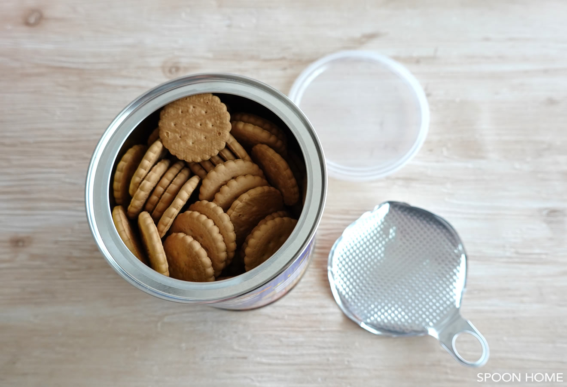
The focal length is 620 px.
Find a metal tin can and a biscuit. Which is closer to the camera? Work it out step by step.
Metal tin can: pixel (243, 283), depth ≈ 23.7 cm
Biscuit: pixel (194, 127), depth ≈ 26.9 cm
Compare the depths: 23.7 < 26.9
Answer: metal tin can
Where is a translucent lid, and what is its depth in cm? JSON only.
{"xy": [363, 112], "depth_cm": 34.9}
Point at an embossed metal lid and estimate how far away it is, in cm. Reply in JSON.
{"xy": [403, 276], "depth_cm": 31.5}
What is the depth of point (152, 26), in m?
0.352
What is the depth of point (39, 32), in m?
0.354
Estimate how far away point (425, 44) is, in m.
0.349
